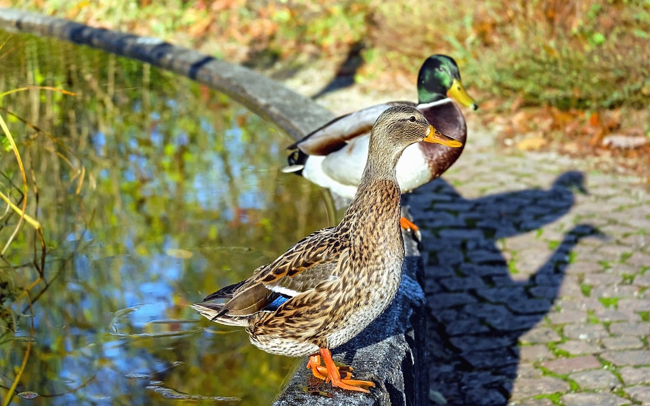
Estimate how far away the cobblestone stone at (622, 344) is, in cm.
384.6
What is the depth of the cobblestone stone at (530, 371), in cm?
370.3
